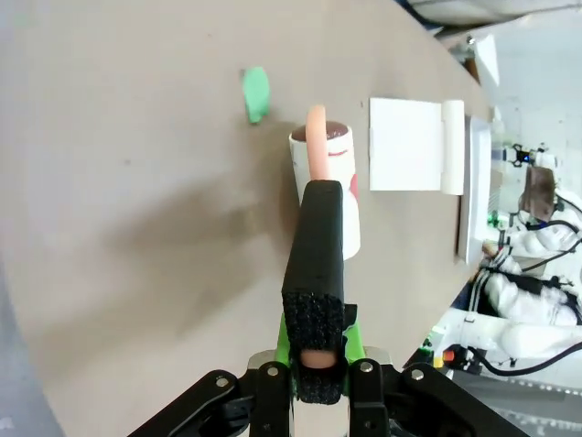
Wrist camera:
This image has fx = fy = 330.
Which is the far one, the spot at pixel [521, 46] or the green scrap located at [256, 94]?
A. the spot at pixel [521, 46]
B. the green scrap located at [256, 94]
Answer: A
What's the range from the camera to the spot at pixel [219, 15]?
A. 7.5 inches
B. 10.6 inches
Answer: A
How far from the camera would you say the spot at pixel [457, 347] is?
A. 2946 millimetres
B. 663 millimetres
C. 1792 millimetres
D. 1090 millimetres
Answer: D
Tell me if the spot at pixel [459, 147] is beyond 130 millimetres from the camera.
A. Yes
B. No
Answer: A
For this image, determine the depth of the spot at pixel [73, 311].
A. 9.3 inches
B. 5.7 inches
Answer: B
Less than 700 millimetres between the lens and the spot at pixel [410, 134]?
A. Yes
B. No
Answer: A
